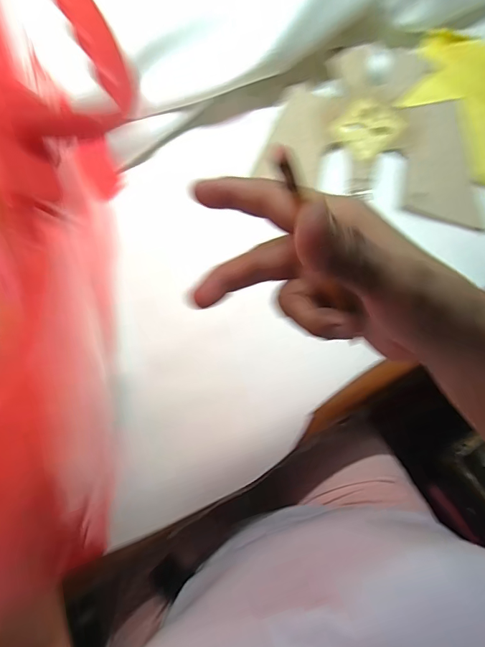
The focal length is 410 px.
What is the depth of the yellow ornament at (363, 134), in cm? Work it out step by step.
Opposite edges: (397, 109), (353, 160)
Real size ≈ 7.9 cm
Apparent size = sqrt((397 - 353)^2 + (160 - 109)^2) = 67 px
Distance = focal length * real size / apparent size = 410 * 7.9 / 67 = 48.3 cm
